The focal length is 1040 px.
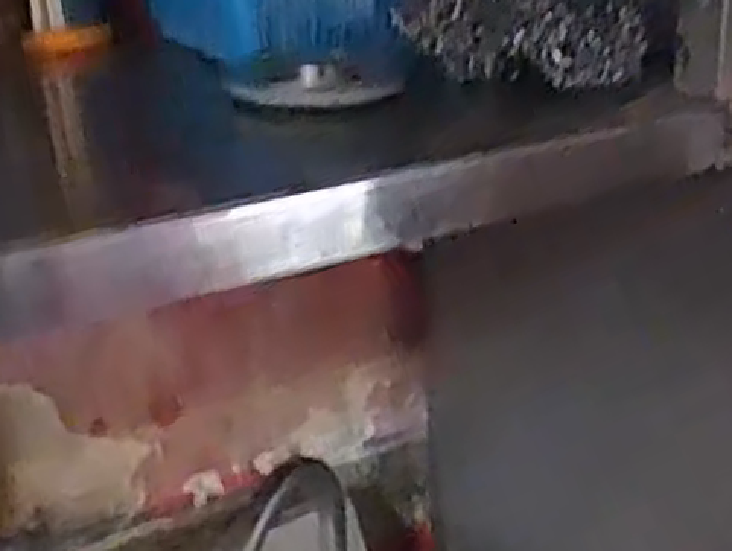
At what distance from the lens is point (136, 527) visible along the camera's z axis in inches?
28.89

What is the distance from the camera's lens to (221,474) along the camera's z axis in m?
0.767

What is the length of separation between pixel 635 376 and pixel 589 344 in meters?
0.038

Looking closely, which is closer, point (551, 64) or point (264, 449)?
point (551, 64)

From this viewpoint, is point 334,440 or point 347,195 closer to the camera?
point 347,195

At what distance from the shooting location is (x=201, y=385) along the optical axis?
74.3cm

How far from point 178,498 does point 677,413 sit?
1.235 ft

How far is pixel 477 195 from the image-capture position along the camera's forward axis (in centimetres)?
65.4

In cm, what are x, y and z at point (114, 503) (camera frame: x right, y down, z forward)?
(-17.5, 15.8, 72.9)

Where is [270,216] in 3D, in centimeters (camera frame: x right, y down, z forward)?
(-6.6, -4.0, 71.1)

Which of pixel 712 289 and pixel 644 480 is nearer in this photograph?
pixel 712 289

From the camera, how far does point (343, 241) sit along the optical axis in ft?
2.373

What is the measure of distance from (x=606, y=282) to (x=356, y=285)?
23.7 centimetres

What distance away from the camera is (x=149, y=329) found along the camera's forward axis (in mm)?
710

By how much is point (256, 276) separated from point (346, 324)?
0.086 meters

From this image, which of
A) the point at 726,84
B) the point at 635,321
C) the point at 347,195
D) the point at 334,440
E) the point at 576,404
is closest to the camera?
the point at 726,84

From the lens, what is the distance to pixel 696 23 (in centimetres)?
40.7

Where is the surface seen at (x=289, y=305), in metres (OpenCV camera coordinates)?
(-0.055, 0.021, 0.747)

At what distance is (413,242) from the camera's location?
2.344ft

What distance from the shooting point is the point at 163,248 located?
69.8 cm

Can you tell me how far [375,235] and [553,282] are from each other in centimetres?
15.6

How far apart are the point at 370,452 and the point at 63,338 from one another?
0.266 m

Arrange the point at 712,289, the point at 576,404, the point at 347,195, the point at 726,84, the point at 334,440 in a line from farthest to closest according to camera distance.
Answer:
the point at 334,440
the point at 347,195
the point at 576,404
the point at 712,289
the point at 726,84
